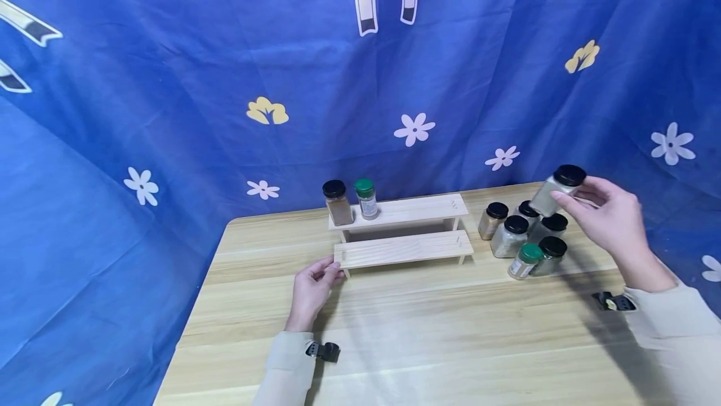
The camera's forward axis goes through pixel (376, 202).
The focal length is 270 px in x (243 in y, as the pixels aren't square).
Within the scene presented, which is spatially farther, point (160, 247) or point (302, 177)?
point (302, 177)

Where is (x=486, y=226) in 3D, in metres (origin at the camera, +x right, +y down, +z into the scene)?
(0.250, 0.061, 0.606)

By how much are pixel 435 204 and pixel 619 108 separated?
46.1 centimetres

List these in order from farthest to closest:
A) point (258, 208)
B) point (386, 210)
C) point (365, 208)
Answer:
1. point (258, 208)
2. point (386, 210)
3. point (365, 208)

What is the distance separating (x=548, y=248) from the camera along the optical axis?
0.505 metres

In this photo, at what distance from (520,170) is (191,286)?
867 millimetres

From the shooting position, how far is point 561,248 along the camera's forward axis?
1.647 ft

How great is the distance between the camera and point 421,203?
593 mm

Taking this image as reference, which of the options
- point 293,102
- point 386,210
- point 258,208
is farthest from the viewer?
point 258,208

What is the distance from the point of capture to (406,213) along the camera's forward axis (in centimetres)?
57.7

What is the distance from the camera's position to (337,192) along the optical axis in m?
0.497

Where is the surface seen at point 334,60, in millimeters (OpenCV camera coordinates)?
(-68, -246, 415)

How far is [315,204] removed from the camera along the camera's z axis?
2.340 feet

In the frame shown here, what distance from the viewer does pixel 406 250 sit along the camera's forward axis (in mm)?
575

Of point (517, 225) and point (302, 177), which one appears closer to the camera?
point (517, 225)

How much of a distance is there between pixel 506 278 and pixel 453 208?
0.650ft

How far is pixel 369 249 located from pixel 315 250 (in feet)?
0.507

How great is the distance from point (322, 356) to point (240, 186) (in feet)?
1.501

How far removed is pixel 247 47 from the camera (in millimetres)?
389

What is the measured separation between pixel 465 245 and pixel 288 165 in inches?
17.25

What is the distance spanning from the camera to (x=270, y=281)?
59.7 cm

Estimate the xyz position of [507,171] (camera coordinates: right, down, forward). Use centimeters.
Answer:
(35.6, -9.2, 72.8)
